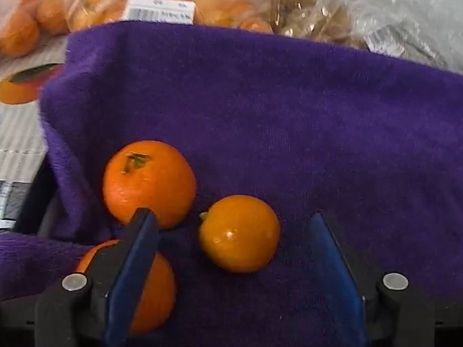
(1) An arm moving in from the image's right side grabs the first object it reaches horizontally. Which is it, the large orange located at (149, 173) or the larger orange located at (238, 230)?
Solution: the larger orange
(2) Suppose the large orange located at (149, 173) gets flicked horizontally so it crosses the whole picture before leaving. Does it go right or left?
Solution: right
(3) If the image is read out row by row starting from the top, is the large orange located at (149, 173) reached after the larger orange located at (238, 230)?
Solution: no
